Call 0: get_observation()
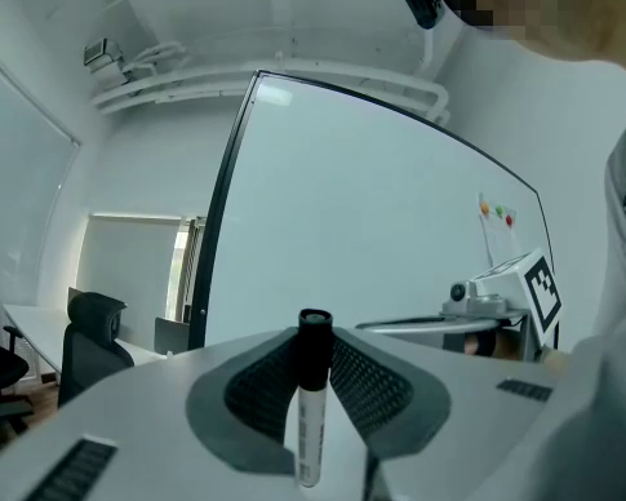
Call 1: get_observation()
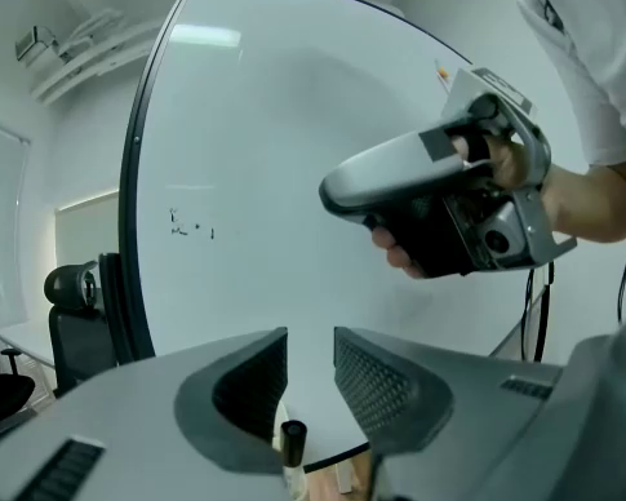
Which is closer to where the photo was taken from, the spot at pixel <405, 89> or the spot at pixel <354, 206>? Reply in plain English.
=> The spot at pixel <354, 206> is in front.
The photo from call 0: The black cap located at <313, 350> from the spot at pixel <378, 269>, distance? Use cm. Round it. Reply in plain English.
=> They're about 21cm apart.
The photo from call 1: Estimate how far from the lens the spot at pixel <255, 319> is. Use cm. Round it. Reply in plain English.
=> Approximately 18cm.
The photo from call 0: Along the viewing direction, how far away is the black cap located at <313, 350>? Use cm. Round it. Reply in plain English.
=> Around 10cm.
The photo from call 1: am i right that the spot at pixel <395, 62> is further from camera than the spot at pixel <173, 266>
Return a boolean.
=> true
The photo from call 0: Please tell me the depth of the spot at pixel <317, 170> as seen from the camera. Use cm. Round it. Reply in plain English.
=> Roughly 29cm.
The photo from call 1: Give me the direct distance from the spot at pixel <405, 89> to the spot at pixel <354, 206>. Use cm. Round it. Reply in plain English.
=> roughly 33cm
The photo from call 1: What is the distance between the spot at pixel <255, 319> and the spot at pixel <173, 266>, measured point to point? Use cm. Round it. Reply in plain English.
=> It's about 9cm.
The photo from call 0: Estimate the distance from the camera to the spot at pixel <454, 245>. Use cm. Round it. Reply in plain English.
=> 33cm from the camera.
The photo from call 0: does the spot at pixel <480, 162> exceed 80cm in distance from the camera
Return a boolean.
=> false
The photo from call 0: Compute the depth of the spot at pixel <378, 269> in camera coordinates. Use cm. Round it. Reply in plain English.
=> I'd estimate 28cm.
